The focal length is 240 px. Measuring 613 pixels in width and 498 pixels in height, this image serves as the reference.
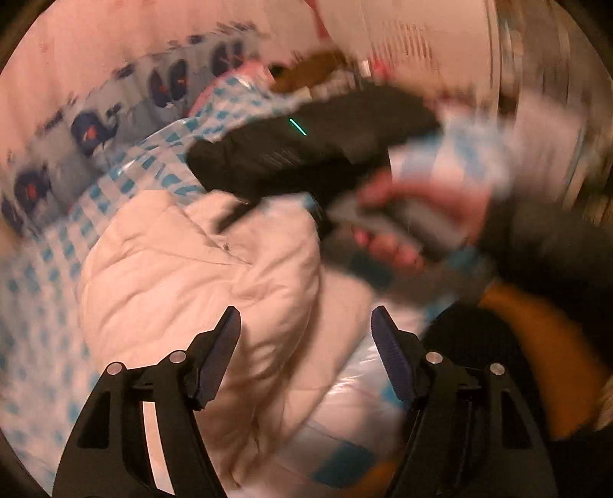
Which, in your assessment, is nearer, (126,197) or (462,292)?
(462,292)

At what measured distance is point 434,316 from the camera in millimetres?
211

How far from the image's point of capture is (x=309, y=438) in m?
0.159

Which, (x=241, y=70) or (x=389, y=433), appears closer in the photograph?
(x=389, y=433)

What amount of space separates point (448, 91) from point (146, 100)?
127.0 cm

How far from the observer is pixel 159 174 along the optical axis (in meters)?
0.580

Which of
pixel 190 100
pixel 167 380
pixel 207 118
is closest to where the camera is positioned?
pixel 167 380

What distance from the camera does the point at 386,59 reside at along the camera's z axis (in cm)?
69.6

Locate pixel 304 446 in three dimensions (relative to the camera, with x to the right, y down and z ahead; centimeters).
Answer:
(-0.1, 17.1, 15.5)

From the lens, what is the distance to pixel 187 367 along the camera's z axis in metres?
0.069

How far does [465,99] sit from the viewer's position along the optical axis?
21.16 inches

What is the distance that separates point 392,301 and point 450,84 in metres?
0.811

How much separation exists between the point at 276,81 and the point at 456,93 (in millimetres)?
780

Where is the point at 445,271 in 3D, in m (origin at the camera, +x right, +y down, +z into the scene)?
(0.164, 0.024, 0.241)

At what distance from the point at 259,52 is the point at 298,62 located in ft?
1.221

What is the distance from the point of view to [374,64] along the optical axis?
741 millimetres

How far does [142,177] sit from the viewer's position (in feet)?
1.983

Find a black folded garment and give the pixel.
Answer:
(383,110)

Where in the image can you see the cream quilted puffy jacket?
(199, 276)
